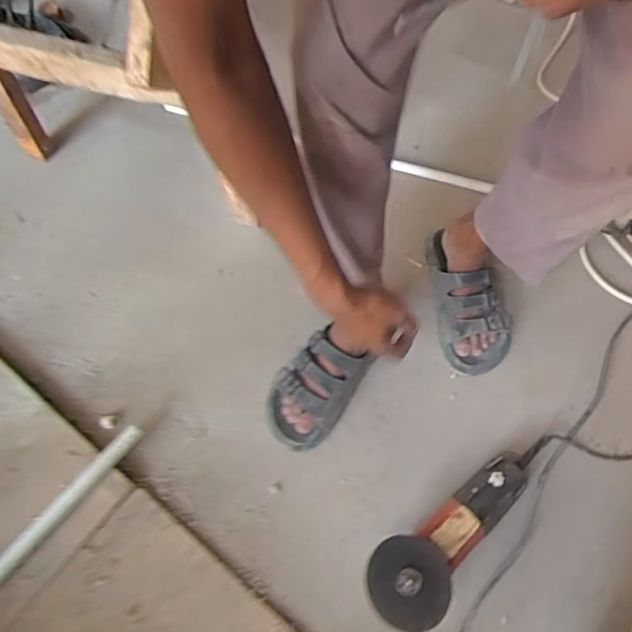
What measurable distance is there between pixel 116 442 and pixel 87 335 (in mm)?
212

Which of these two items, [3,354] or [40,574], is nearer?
[40,574]

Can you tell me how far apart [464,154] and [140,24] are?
65.7 cm

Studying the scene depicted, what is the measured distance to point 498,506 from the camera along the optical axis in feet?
2.34

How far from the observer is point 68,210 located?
42.30 inches

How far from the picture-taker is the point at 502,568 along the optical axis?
735mm

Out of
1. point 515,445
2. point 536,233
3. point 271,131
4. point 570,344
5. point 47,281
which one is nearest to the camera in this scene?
point 271,131

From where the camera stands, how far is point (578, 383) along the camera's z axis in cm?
86.1

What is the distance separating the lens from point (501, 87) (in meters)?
1.14

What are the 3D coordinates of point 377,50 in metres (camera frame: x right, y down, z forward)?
(0.051, -0.221, 0.431)

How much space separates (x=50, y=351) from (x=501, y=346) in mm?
740

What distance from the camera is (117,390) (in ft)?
2.82

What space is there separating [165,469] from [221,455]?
83mm

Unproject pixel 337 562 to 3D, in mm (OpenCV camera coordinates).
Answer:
(29, 334, 732)

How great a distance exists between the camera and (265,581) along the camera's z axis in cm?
72.3

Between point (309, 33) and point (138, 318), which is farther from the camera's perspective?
point (138, 318)

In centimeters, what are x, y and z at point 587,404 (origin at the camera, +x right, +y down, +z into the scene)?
(43.1, 14.0, 84.3)

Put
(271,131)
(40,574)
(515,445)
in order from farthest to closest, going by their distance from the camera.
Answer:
(515,445) > (40,574) > (271,131)

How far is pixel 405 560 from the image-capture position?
662mm

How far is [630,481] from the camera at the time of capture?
78.9 centimetres

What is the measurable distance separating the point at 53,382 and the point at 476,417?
2.203ft

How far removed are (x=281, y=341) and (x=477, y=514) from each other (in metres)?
0.39
